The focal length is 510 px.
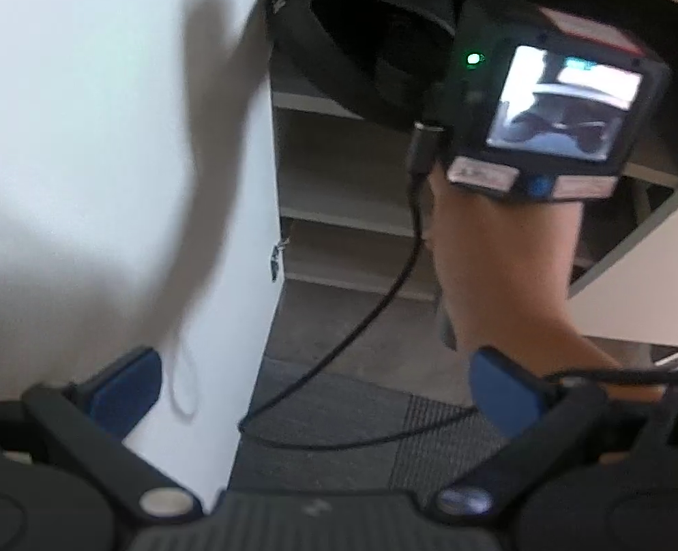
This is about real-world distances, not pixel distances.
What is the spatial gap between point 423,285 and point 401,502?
66.6cm

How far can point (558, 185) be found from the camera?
0.213 m

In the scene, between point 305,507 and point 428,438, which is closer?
point 305,507

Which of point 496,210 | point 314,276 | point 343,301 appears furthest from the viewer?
point 343,301

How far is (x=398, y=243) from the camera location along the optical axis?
0.741 metres

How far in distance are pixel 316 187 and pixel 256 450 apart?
45.9 centimetres

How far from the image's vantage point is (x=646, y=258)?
48.7 centimetres

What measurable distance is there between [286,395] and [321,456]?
0.382ft

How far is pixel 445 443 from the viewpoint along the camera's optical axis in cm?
80.9

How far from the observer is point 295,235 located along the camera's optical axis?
0.737 metres

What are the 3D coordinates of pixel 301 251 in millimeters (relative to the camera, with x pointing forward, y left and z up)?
(728, 55, 35)

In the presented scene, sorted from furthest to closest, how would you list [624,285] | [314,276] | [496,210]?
[314,276] → [624,285] → [496,210]

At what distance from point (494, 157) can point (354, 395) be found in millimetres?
679

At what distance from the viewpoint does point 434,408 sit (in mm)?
833

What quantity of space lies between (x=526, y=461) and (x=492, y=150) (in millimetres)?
157

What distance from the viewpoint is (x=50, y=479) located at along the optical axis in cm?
6.1

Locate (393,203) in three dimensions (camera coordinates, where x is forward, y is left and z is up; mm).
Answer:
(567, -62, 81)

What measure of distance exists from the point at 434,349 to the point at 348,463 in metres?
0.248

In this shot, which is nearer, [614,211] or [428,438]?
[614,211]

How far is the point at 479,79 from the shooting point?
17.9 cm

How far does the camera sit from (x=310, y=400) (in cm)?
82.7

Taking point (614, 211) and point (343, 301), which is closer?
point (614, 211)

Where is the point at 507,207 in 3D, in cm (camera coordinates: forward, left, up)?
(22.3, -7.8, 3.0)
